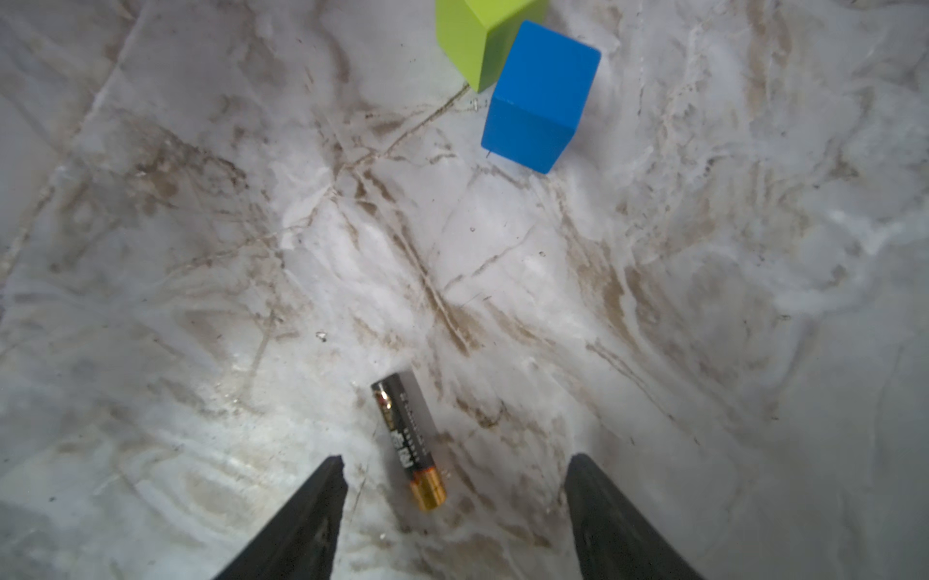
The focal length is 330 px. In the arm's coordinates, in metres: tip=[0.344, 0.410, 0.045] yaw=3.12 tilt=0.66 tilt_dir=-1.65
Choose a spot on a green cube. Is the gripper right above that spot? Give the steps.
Green cube: at (472, 35)
Spot straight below the gripper: (450, 449)
Offset right in the picture ≈ 0.007 m
Offset up in the picture ≈ 0.137 m
Picture right, in the arm's axes = (cos(yaw), sin(yaw)) = (cos(3.12), sin(3.12)) = (-1.000, 0.022)
Picture up, in the arm's axes = (-sin(yaw), cos(yaw)) = (-0.022, -1.000)
Move = offset right · picture right + offset up · picture up = 0.007 · (-1.000, 0.022) + 0.137 · (-0.022, -1.000) = (-0.010, -0.137) m
New position = tip + move = (0.344, 0.410) + (-0.010, -0.137) = (0.334, 0.273) m
Distance to move = √((-0.010)² + (-0.137)²) = 0.137 m
Lined up (within 0.02 m)? 0.137 ≥ 0.02, so no
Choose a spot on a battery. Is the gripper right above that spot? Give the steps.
Battery: at (408, 441)
Spot straight below the gripper: (450, 449)
Offset right in the picture ≈ -0.014 m
Offset up in the picture ≈ 0.005 m
Picture right, in the arm's axes = (cos(yaw), sin(yaw)) = (cos(3.12), sin(3.12)) = (-1.000, 0.022)
Picture up, in the arm's axes = (-sin(yaw), cos(yaw)) = (-0.022, -1.000)
Move = offset right · picture right + offset up · picture up = -0.014 · (-1.000, 0.022) + 0.005 · (-0.022, -1.000) = (0.014, -0.005) m
New position = tip + move = (0.344, 0.410) + (0.014, -0.005) = (0.358, 0.405) m
Distance to move = √(0.014² + (-0.005)²) = 0.015 m
Lined up (within 0.02 m)? 0.015 < 0.02, so yes
